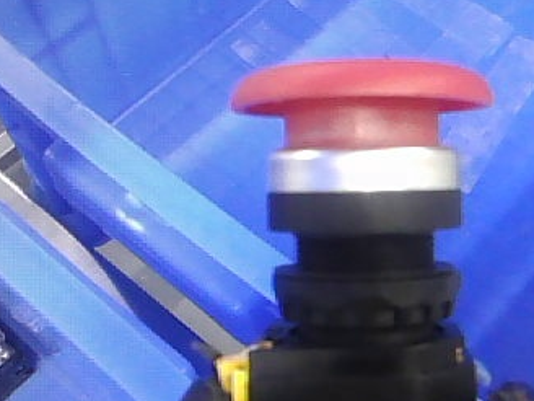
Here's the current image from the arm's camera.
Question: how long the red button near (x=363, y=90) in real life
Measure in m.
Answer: 0.037

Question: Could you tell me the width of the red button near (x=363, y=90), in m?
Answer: 0.012

